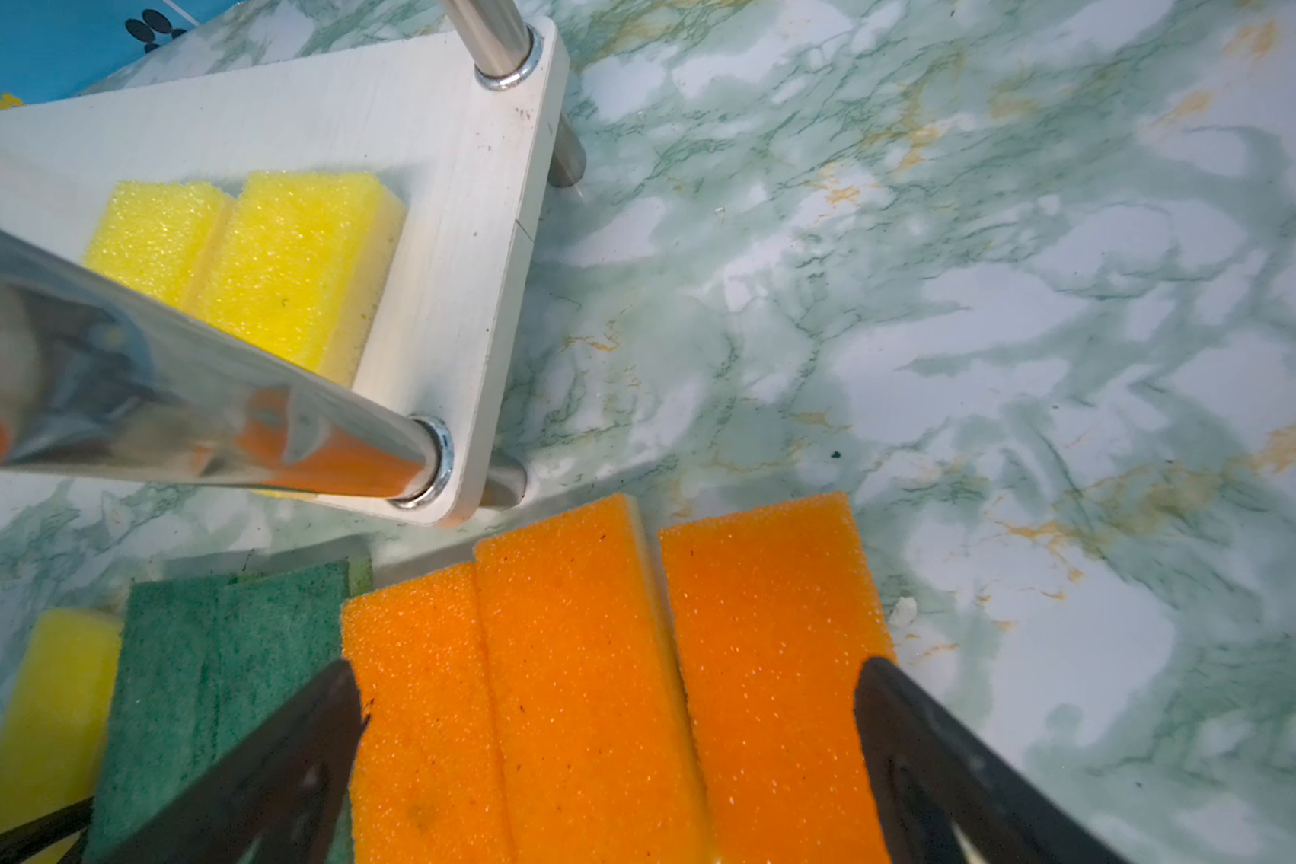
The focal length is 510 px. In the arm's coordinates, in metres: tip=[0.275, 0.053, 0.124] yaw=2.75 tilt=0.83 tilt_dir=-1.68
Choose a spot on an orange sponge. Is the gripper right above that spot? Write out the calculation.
Orange sponge: at (602, 782)
Spot straight below the gripper: (678, 631)
Error right in the picture ≈ -0.028 m
Error up in the picture ≈ -0.044 m
Picture right, in the arm's axes = (cos(yaw), sin(yaw)) = (cos(2.75), sin(2.75)) = (-0.924, 0.382)
Picture up, in the arm's axes = (-sin(yaw), cos(yaw)) = (-0.382, -0.924)
Move = error right * picture right + error up * picture up = -0.028 * (-0.924, 0.382) + (-0.044) * (-0.382, -0.924) = (0.043, 0.030) m
New position = tip + move = (0.275, 0.053) + (0.043, 0.030) = (0.318, 0.083) m
Distance to move = sqrt(0.043^2 + 0.030^2) = 0.052 m
Lined up (within 0.02 m)? 0.052 >= 0.02, so no
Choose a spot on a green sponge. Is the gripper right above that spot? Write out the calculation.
Green sponge: at (227, 643)
Spot straight below the gripper: (678, 631)
Error right in the picture ≈ -0.213 m
Error up in the picture ≈ -0.010 m
Picture right, in the arm's axes = (cos(yaw), sin(yaw)) = (cos(2.75), sin(2.75)) = (-0.924, 0.382)
Picture up, in the arm's axes = (-sin(yaw), cos(yaw)) = (-0.382, -0.924)
Move = error right * picture right + error up * picture up = -0.213 * (-0.924, 0.382) + (-0.010) * (-0.382, -0.924) = (0.201, -0.072) m
New position = tip + move = (0.275, 0.053) + (0.201, -0.072) = (0.476, -0.019) m
Distance to move = sqrt(0.201^2 + (-0.072)^2) = 0.214 m
Lined up (within 0.02 m)? 0.214 >= 0.02, so no
